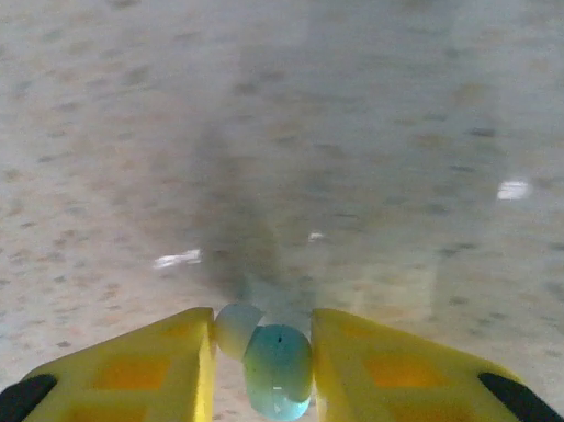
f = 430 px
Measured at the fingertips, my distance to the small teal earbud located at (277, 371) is 1.0 cm.
